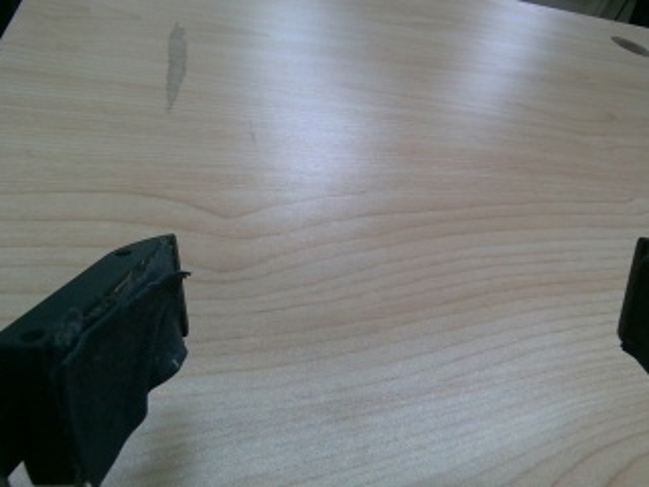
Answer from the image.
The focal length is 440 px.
### Report the depth value at the surface at (31, 82). Round it. Say it as you would aloud.
Eight inches.

### Which sits in front relative to the camera, the surface at (388, 104) or the surface at (280, 132)?
The surface at (280, 132).

### Does the surface at (142, 86) lie farther from the camera than the surface at (430, 120)? Reply YES or NO.
NO.

### Say the depth of the surface at (299, 82). Round it. Say it as you would aloud.
Ten inches.

### The surface at (349, 141) — depth? Round it. Say it as you would aloud.
Eight inches.

### how far is the surface at (299, 82) from the surface at (349, 141) in real life
Round it. Say it as you would aloud.
Two inches.

### How far off is the surface at (142, 86) from the surface at (388, 104)? Round it. Say it as you would aloud.
Five inches.

